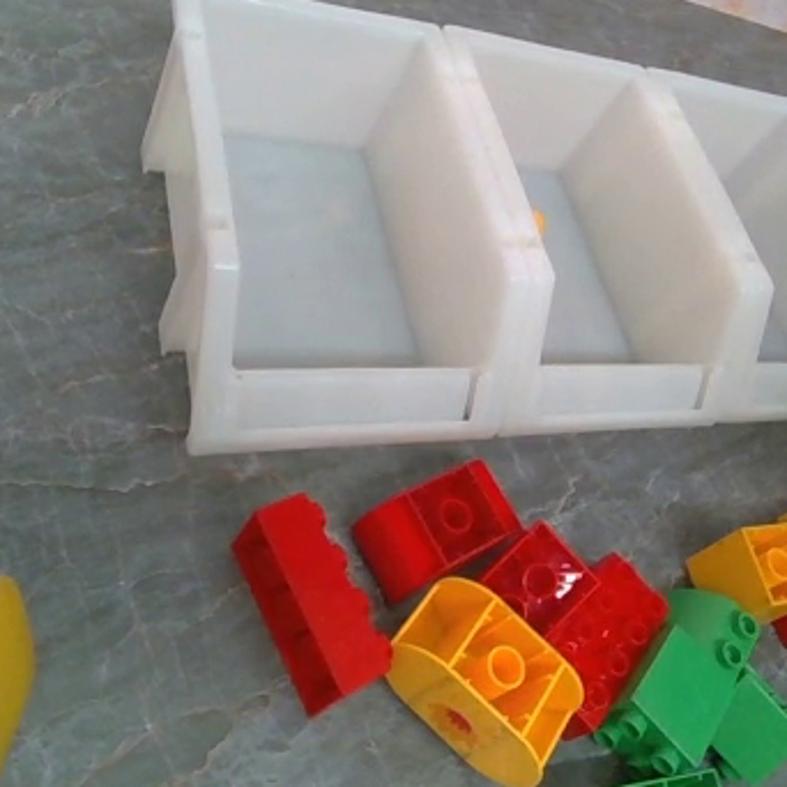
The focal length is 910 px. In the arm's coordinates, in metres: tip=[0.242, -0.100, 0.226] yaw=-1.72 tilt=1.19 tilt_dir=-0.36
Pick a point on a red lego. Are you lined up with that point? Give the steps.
Red lego: pixel (314, 608)
Going straight down, the gripper lands: below the picture
Offset right in the picture ≈ 0.043 m
Offset up in the picture ≈ 0.069 m
Picture right, in the arm's axes = (cos(yaw), sin(yaw)) = (cos(-1.72), sin(-1.72)) = (-0.149, -0.989)
Picture up, in the arm's axes = (-sin(yaw), cos(yaw)) = (0.989, -0.149)
Move = offset right · picture right + offset up · picture up = 0.043 · (-0.149, -0.989) + 0.069 · (0.989, -0.149) = (0.062, -0.053) m
Goal = tip + move = (0.242, -0.100) + (0.062, -0.053) = (0.304, -0.153) m
Distance to move = √(0.062² + (-0.053)²) = 0.082 m
Lined up (within 0.02 m)? 0.082 ≥ 0.02, so no
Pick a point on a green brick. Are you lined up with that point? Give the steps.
Green brick: pixel (758, 735)
Going straight down, the gripper lands: below the picture
Offset right in the picture ≈ 0.221 m
Offset up in the picture ≈ 0.052 m
Picture right, in the arm's axes = (cos(yaw), sin(yaw)) = (cos(-1.72), sin(-1.72)) = (-0.149, -0.989)
Picture up, in the arm's axes = (-sin(yaw), cos(yaw)) = (0.989, -0.149)
Move = offset right · picture right + offset up · picture up = 0.221 · (-0.149, -0.989) + 0.052 · (0.989, -0.149) = (0.018, -0.226) m
Goal = tip + move = (0.242, -0.100) + (0.018, -0.226) = (0.260, -0.326) m
Distance to move = √(0.018² + (-0.226)²) = 0.227 m
Lined up (within 0.02 m)? 0.227 ≥ 0.02, so no
